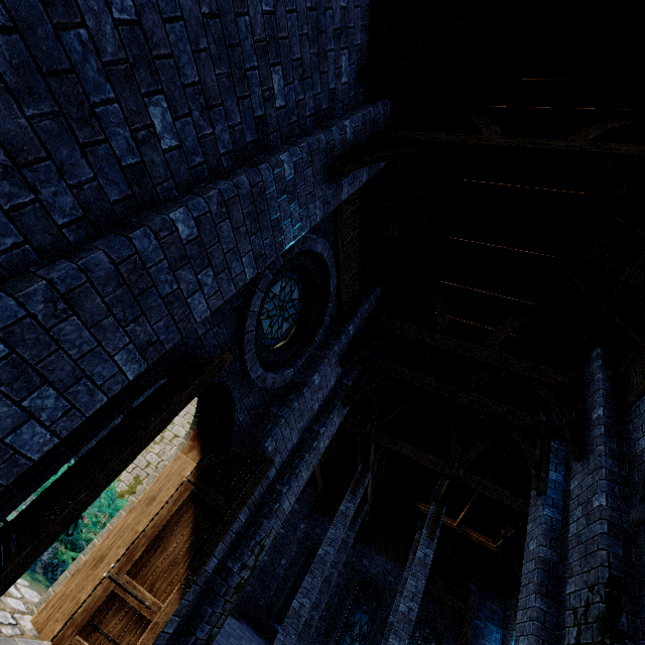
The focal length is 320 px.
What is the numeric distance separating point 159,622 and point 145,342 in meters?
3.24

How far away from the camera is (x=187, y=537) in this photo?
3980mm

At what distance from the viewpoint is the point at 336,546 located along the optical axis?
11.6m

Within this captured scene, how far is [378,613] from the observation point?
15.9 meters

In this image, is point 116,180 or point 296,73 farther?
point 296,73

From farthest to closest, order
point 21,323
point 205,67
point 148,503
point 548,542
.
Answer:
point 548,542 → point 148,503 → point 205,67 → point 21,323

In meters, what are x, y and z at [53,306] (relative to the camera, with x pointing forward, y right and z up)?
(2.00, -1.66, 0.10)

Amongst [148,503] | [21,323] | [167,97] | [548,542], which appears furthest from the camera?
[548,542]

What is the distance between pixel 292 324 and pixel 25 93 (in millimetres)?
4473

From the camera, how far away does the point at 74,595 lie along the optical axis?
138 inches

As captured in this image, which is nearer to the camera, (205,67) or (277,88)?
(205,67)

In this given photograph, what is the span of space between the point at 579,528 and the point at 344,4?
25.1ft

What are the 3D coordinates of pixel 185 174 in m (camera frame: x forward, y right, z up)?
(2.82, -1.20, 1.29)

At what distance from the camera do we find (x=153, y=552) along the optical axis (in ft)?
12.5

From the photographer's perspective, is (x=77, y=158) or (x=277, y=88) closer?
(x=77, y=158)

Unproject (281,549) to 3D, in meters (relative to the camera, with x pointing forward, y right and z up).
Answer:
(18.14, -2.30, -12.78)

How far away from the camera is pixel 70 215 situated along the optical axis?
2.17 metres

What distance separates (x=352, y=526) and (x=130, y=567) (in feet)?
46.6

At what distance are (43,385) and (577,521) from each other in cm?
657

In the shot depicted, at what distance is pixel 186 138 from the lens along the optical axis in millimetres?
2732

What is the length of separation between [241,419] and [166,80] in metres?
4.20

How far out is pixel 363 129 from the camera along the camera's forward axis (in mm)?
4773

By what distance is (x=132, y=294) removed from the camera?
2420 millimetres
